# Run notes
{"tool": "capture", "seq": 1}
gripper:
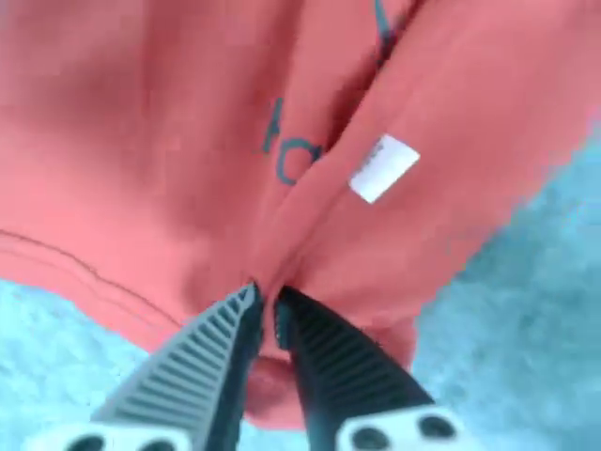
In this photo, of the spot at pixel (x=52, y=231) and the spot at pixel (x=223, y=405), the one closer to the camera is the spot at pixel (x=223, y=405).
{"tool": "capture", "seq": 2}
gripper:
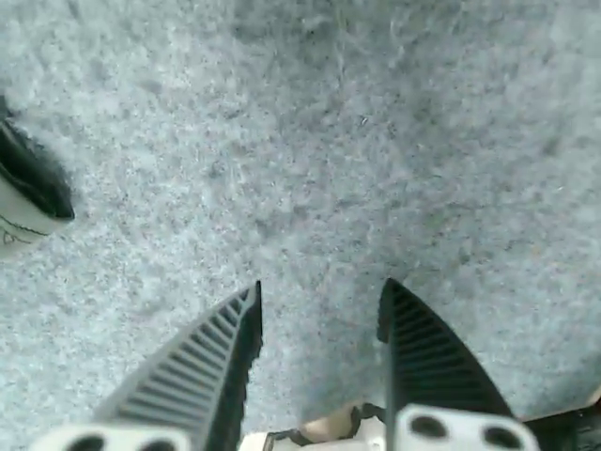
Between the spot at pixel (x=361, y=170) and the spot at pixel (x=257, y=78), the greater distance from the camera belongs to the spot at pixel (x=361, y=170).
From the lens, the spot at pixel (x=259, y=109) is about 6.3 inches away.
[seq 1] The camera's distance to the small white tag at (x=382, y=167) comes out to 5.7 inches.
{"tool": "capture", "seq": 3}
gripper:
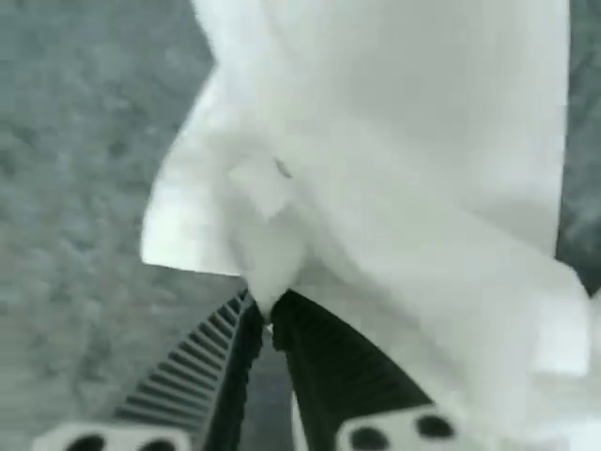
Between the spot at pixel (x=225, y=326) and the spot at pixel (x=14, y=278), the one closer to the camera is the spot at pixel (x=225, y=326).
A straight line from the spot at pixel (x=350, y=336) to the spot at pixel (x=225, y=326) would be 1.2 inches long.
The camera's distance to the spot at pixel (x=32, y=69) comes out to 4.8 inches.
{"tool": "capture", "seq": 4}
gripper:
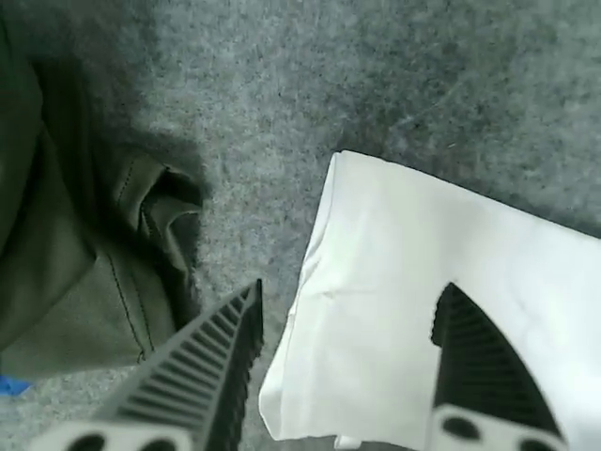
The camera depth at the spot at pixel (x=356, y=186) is 7.5 inches.
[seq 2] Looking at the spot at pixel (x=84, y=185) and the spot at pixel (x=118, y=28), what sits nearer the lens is the spot at pixel (x=118, y=28).
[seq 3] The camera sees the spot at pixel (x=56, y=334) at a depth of 6.4 inches.
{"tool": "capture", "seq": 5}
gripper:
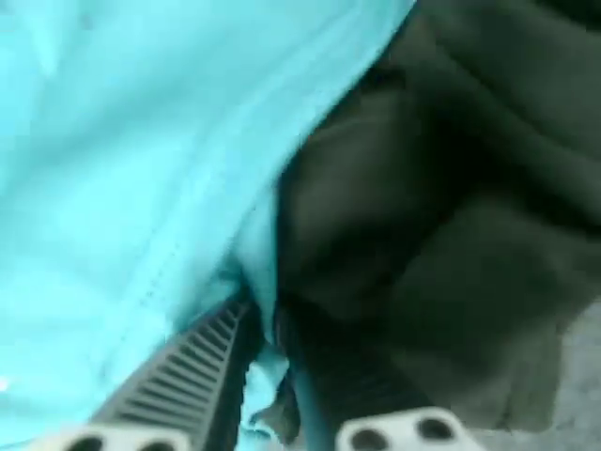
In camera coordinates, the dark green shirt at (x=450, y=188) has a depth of 4.8 inches.
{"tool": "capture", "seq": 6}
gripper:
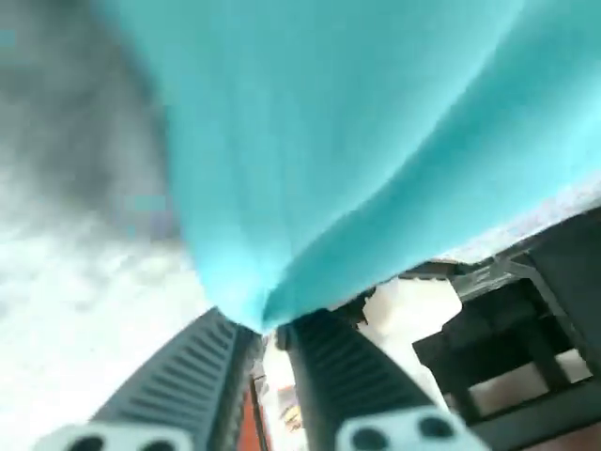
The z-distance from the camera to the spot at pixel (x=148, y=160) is 3.1 inches.
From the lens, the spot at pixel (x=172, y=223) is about 3.8 inches away.
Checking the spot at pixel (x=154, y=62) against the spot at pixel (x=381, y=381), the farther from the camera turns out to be the spot at pixel (x=381, y=381).
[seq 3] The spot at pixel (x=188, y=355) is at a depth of 3.8 inches.
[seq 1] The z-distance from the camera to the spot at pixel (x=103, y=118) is 5.3 inches.
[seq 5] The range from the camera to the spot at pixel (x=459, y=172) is 4.8 inches.
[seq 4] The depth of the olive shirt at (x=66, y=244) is 6.6 inches.
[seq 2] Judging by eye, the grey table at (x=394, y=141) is 6.6 inches from the camera.
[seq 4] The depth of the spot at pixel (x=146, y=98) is 7.3 inches.
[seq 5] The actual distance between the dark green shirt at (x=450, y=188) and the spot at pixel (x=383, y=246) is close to 1.0 inches.
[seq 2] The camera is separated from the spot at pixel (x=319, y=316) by 8.6 inches.
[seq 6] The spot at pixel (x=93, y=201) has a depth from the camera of 3.4 inches.
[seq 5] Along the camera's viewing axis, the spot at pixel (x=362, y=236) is 5.1 inches out.
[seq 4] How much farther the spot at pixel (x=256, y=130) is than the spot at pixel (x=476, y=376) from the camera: 4.0 inches.
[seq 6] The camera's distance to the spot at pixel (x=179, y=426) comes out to 3.1 inches.
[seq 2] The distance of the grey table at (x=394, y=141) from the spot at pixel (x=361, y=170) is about 0.7 inches.
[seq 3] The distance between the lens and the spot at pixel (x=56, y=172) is 5.3 inches.
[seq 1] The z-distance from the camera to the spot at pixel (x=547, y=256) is 6.4 inches.
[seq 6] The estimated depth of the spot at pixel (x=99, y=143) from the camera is 2.9 inches.
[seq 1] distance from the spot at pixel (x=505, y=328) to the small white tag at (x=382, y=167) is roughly 3.6 inches
